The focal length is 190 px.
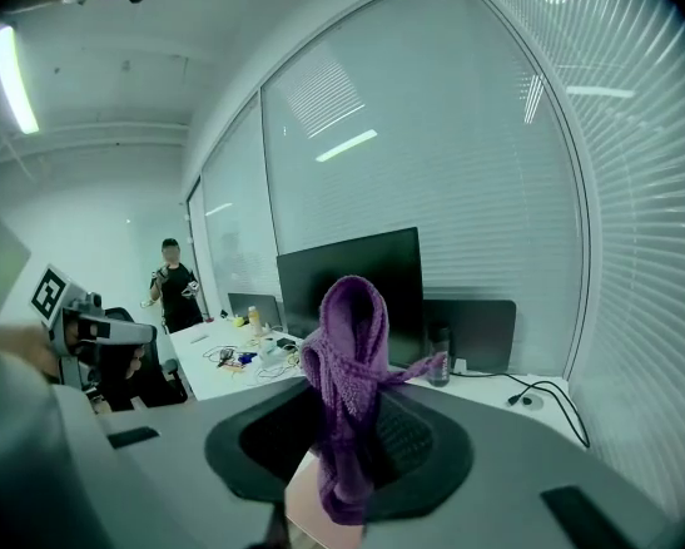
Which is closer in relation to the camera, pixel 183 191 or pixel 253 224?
pixel 253 224

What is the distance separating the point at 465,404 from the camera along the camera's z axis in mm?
59

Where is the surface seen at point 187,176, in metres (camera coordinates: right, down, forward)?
(-2.104, -1.379, 2.016)

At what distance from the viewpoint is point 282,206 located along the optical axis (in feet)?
3.179

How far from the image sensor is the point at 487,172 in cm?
43.0

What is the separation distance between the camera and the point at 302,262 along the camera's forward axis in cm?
69.7

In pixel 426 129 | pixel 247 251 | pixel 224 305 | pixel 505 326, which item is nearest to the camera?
pixel 505 326

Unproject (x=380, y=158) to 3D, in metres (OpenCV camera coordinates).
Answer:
(0.132, -0.413, 0.617)

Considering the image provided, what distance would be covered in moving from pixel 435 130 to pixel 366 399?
71.1 cm

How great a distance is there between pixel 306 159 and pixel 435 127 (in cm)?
57.1

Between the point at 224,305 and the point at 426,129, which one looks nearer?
the point at 426,129

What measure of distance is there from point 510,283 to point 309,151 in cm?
94.0

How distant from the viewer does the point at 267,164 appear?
0.997 metres

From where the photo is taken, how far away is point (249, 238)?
121.1cm

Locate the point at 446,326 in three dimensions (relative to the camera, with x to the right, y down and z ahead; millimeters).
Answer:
(292, 142, 478)

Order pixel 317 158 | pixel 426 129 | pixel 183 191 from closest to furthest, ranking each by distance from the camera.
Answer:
1. pixel 426 129
2. pixel 317 158
3. pixel 183 191

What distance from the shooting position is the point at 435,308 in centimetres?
54.4

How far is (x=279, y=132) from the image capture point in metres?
0.896

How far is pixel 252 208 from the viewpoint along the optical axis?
1.144 m

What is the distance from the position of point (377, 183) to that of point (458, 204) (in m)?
0.287

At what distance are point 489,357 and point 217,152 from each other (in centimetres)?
234.4

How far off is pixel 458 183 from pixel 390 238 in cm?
29.7

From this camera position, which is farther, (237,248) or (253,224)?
(237,248)
